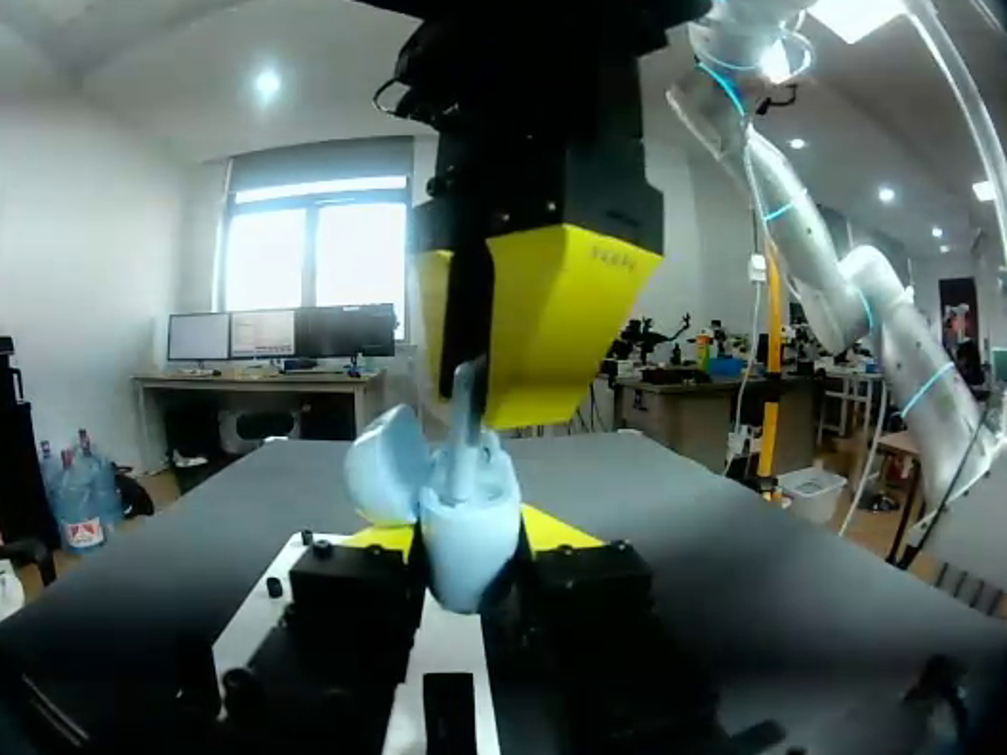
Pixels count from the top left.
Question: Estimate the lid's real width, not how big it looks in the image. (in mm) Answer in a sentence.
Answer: The span of the lid from edge to edge is 20 millimeters.

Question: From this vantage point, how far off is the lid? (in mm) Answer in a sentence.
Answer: Looking through the camera, the lid is about 88 millimeters away.

